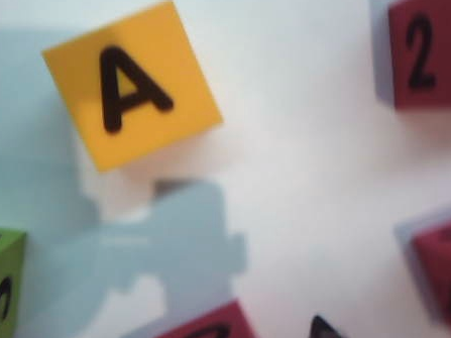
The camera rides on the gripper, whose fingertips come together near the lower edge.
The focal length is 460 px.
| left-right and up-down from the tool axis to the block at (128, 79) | 1 cm to the left, 2 cm up |
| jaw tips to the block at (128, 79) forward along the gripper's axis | 9 cm |
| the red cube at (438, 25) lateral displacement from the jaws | 11 cm to the right |
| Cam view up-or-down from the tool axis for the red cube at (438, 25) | up |
